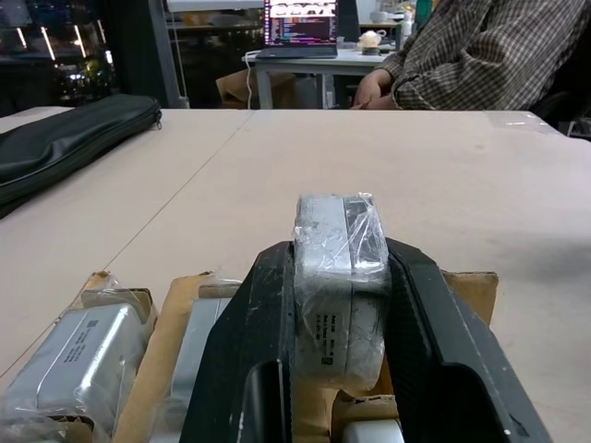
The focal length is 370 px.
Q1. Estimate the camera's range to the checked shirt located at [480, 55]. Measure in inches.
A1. 25 inches.

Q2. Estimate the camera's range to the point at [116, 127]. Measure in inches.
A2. 16 inches.

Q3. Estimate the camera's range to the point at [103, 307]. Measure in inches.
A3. 5 inches.

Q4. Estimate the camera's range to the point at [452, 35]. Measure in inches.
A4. 29 inches.

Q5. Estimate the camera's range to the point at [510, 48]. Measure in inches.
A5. 24 inches.

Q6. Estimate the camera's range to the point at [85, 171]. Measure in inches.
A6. 14 inches.

